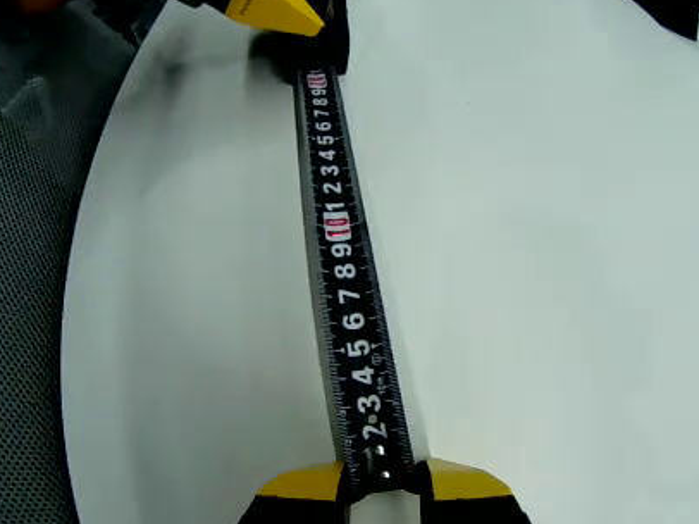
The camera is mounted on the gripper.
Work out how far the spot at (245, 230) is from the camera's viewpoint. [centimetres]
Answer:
About 16.4 centimetres
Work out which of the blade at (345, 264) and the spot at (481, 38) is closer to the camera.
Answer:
The blade at (345, 264)
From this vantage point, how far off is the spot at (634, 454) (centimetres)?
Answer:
About 10.4 centimetres
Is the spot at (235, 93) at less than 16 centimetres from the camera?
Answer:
No
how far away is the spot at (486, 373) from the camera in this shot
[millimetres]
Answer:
About 128 millimetres
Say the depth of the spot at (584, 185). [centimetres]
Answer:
About 15.7 centimetres
